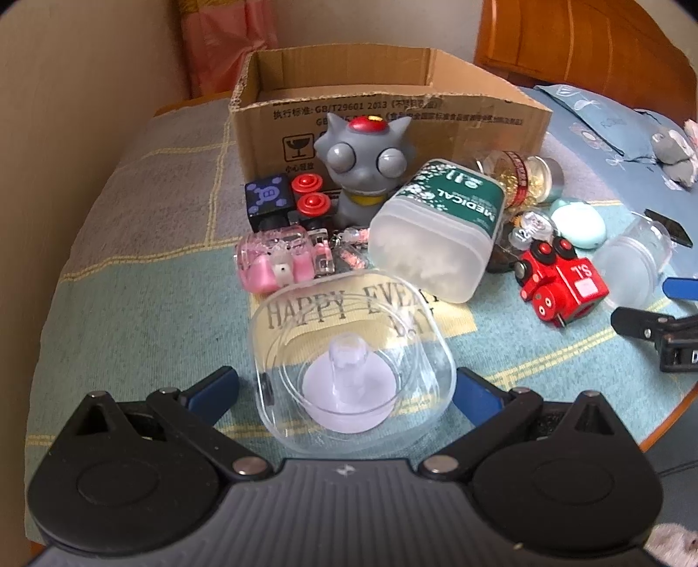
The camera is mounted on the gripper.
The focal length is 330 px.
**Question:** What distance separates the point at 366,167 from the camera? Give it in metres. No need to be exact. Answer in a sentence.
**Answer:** The range from the camera to the point at 366,167 is 0.17 metres.

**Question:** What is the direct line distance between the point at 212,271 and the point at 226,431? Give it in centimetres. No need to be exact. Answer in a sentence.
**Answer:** The vector from the point at 212,271 to the point at 226,431 has a length of 10 centimetres.

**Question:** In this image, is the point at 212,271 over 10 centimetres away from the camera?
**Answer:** Yes

